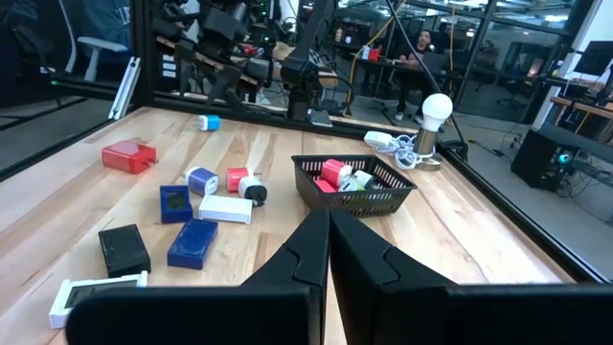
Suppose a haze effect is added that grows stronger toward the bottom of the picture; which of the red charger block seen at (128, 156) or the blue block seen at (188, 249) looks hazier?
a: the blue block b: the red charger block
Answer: a
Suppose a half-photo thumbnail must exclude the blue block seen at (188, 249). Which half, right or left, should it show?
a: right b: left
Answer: a
